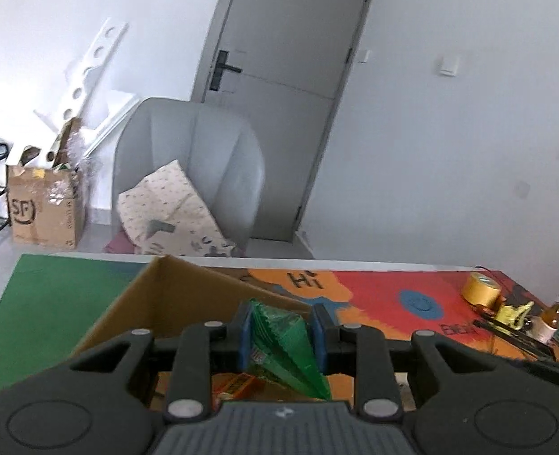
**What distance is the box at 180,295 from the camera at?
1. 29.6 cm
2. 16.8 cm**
1. 29.6 cm

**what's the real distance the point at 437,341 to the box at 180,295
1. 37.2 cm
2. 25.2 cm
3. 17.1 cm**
2. 25.2 cm

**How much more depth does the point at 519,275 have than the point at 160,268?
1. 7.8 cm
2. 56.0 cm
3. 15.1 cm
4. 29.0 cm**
2. 56.0 cm

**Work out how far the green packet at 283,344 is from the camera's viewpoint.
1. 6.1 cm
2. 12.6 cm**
2. 12.6 cm

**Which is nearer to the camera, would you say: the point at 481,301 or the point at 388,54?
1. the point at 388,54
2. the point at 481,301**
2. the point at 481,301

